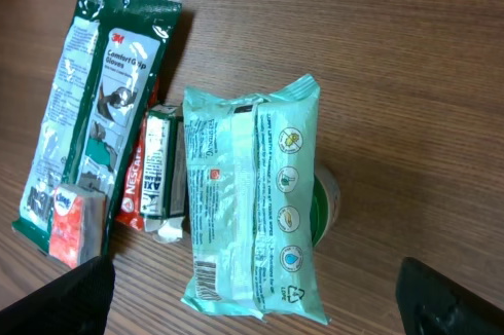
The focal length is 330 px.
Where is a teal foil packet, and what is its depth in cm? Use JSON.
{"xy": [253, 203], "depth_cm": 16.9}
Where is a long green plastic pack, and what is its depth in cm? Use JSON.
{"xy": [105, 102], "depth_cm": 32.5}
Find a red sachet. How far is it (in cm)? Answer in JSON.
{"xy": [137, 182], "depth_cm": 31.6}
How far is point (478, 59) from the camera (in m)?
0.22
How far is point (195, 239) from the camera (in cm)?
18.3
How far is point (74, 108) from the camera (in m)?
0.35
